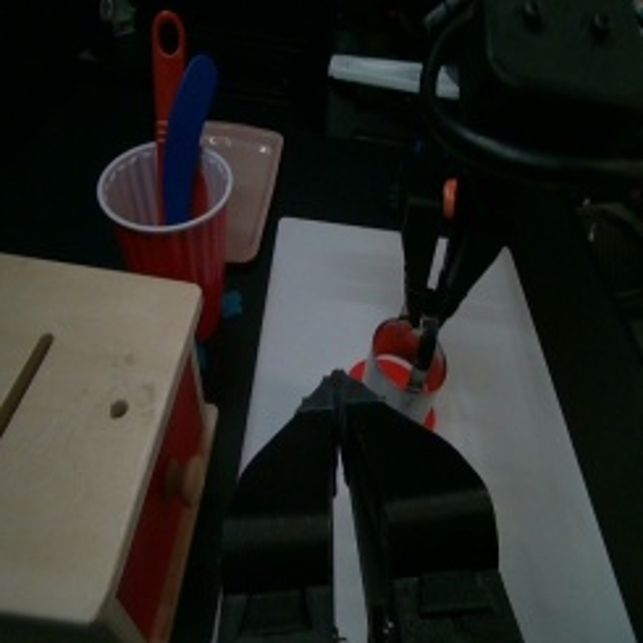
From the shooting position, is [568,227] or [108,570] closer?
[108,570]

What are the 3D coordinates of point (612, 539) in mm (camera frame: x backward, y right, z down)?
(-304, 221, 124)

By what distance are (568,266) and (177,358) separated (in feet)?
1.480

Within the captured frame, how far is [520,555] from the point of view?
0.293 m

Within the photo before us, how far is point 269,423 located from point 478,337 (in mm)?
218

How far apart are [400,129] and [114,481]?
533 millimetres

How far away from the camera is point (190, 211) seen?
0.360 metres

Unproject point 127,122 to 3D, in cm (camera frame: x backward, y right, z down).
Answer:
(-57.6, -27.3, -21.0)

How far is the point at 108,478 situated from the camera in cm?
18.8

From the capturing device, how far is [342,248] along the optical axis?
0.463 meters

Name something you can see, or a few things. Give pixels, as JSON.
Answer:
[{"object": "cutter", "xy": [408, 347]}]

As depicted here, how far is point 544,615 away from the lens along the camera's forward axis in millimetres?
272

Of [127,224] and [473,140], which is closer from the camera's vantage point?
[473,140]

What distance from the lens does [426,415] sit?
0.305m

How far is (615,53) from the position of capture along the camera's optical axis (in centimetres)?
14.9

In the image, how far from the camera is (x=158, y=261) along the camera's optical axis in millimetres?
305

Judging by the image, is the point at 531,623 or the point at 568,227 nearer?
the point at 531,623
